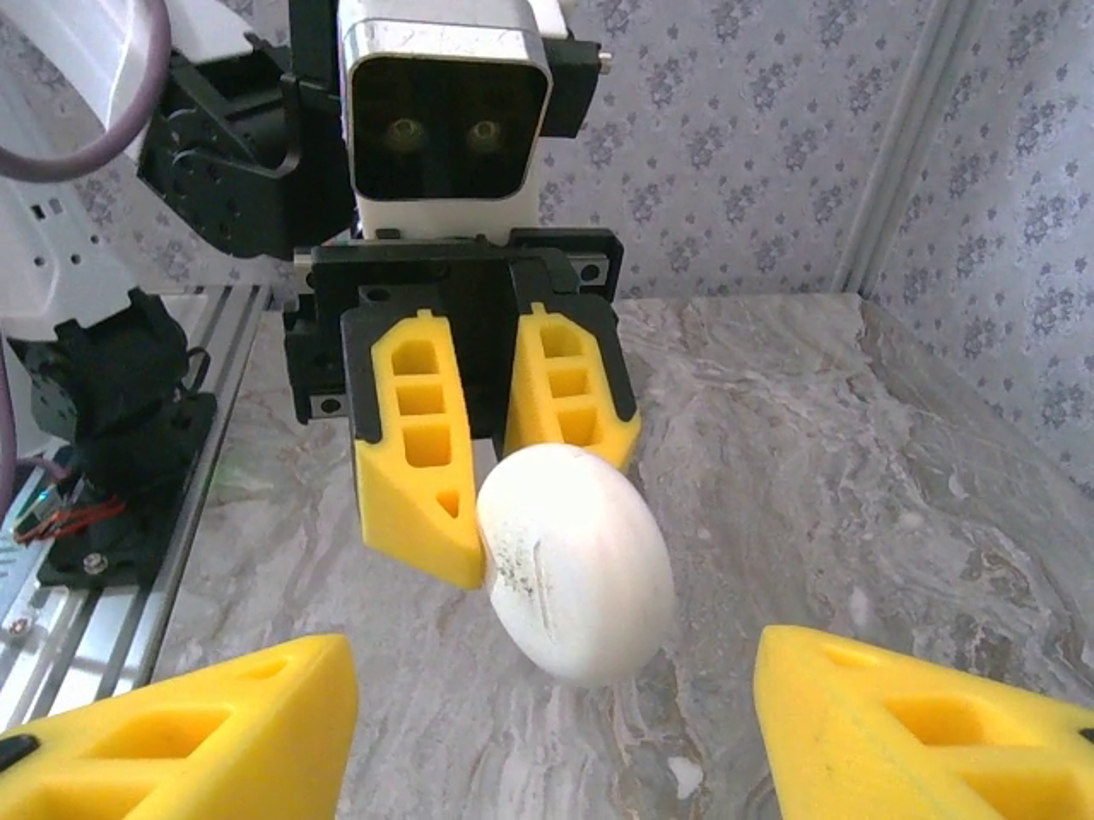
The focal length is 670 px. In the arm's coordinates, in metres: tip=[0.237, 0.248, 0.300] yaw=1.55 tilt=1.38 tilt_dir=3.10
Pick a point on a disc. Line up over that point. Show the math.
Disc: pixel (582, 566)
Spot straight below the gripper: below the image
Offset right in the image ≈ 0.005 m
Offset up in the image ≈ 0.024 m
Image right, in the arm's axes = (cos(yaw), sin(yaw)) = (cos(1.55), sin(1.55)) = (0.021, 1.000)
Image up, in the arm's axes = (-sin(yaw), cos(yaw)) = (-1.000, 0.021)
Move = offset right × image right + offset up × image up = 0.005 × (0.021, 1.000) + 0.024 × (-1.000, 0.021) = (-0.024, 0.006) m
Goal = tip + move = (0.237, 0.248) + (-0.024, 0.006) = (0.213, 0.254) m
Length of the move = √((-0.024)² + 0.006²) = 0.025 m
Lined up before moving (within 0.02 m)? 0.025 ≥ 0.02, so no
